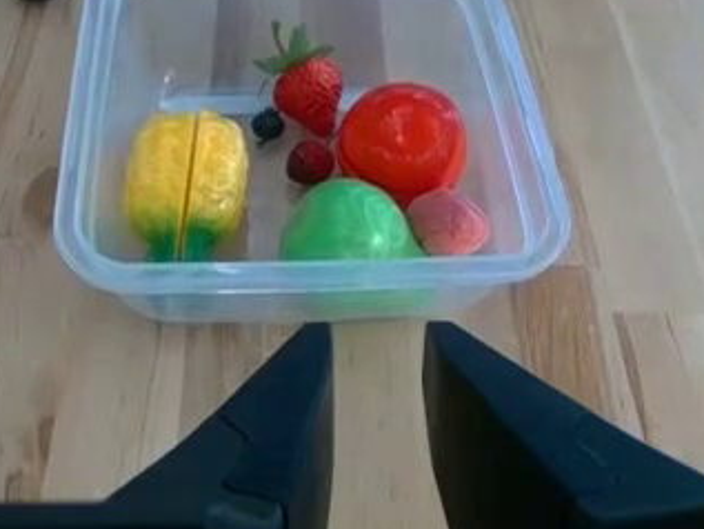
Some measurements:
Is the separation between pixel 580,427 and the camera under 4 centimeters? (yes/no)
No
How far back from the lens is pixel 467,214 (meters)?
About 0.274 meters
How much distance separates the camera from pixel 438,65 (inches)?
About 13.3 inches
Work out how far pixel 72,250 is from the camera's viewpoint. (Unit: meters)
About 0.213 meters
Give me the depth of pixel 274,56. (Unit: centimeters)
About 33.2 centimeters
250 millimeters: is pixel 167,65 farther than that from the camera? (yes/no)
Yes
